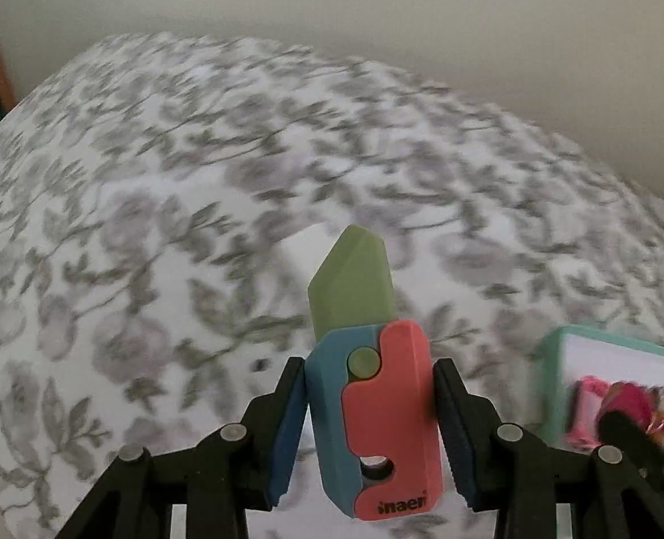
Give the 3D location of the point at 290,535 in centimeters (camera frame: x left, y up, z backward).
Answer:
(3.1, -16.6, -17.3)

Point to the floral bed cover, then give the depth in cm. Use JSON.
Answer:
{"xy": [141, 229], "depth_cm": 27.6}

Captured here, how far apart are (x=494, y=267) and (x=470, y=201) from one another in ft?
0.25

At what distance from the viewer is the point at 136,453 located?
0.07 m

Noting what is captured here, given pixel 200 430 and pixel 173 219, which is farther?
pixel 173 219

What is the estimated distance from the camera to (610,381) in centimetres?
23.0

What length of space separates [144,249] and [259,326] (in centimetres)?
12.4

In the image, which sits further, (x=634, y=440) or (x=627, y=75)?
(x=627, y=75)

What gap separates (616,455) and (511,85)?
52.5 centimetres

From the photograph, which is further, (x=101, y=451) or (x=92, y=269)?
(x=92, y=269)

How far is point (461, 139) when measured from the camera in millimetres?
372

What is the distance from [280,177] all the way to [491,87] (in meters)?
0.36

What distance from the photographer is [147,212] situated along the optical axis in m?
0.28

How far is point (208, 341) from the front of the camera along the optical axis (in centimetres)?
23.4

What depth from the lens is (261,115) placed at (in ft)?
1.20

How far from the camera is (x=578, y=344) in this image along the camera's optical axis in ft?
0.80

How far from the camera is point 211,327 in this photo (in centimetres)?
24.0

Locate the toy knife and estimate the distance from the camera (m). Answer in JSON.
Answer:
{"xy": [372, 399], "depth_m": 0.101}

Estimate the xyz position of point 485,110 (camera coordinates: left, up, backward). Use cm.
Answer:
(-20.7, 22.3, -41.6)
